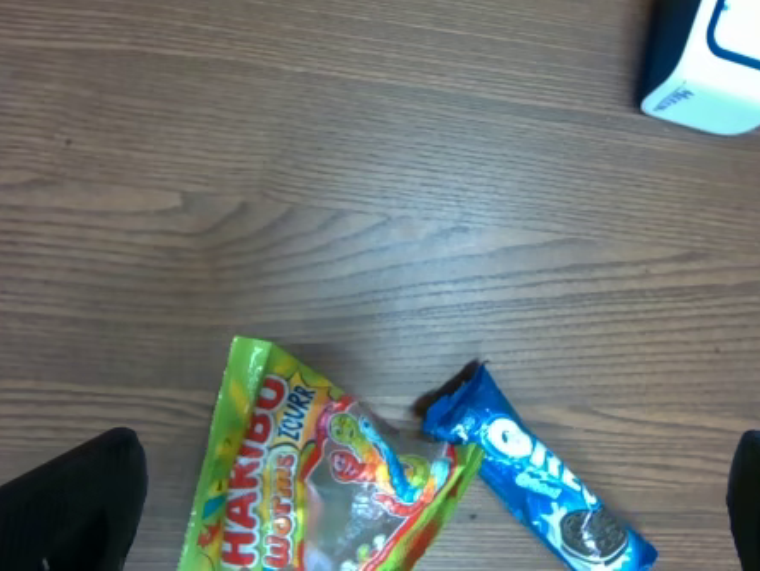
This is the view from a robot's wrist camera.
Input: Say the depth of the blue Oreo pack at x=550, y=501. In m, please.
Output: 0.351 metres
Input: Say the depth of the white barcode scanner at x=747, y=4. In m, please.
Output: 0.344 metres
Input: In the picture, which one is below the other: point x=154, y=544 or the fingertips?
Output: point x=154, y=544
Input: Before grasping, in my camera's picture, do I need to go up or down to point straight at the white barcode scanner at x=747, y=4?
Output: up
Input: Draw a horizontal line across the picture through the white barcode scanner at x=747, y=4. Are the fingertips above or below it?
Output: below
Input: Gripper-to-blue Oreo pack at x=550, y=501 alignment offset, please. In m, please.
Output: 0.077 metres to the right and 0.217 metres down
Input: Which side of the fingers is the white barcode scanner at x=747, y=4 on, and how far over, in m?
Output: 0.198 metres to the right
